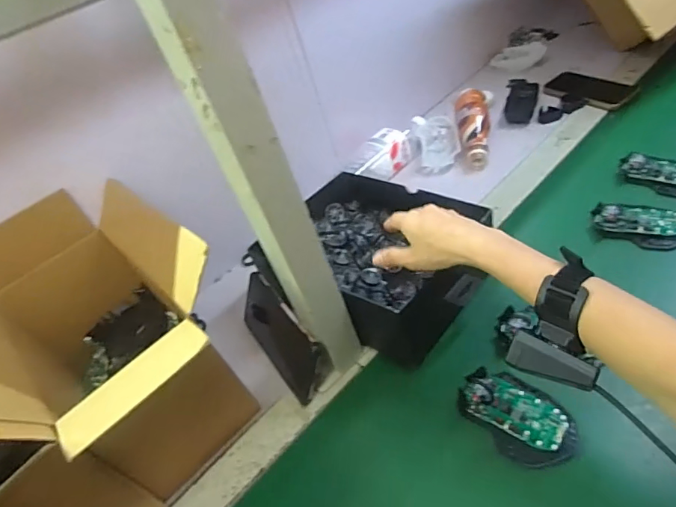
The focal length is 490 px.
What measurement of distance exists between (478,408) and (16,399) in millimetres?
399

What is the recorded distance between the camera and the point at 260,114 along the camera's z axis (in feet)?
1.174

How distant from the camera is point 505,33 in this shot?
3.674ft

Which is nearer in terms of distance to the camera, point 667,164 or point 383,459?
point 383,459

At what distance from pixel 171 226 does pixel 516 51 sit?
0.887 meters

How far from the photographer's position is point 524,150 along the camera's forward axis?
0.804 meters

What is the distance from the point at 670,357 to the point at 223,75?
0.356 metres

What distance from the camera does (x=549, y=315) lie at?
1.202ft

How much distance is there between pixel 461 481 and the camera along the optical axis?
1.483 ft

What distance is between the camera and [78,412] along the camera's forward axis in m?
0.399

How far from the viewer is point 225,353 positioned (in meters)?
0.651

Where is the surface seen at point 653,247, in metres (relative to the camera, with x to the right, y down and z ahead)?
(0.401, -0.008, 0.578)

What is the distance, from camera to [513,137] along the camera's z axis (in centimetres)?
84.6

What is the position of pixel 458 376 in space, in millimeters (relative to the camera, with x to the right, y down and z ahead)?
(130, 131, 510)

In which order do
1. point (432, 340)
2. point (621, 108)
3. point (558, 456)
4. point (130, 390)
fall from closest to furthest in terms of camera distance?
point (130, 390), point (558, 456), point (432, 340), point (621, 108)

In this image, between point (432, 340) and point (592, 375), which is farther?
point (432, 340)

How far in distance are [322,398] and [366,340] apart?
0.272ft

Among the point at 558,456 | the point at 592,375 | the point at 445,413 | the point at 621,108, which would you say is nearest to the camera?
the point at 592,375

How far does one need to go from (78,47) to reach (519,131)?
2.230ft

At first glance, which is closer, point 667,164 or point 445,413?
point 445,413

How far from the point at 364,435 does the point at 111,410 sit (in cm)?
23.7

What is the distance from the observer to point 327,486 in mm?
483

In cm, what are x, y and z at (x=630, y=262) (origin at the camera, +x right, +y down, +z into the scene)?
(37.9, 1.1, 59.3)
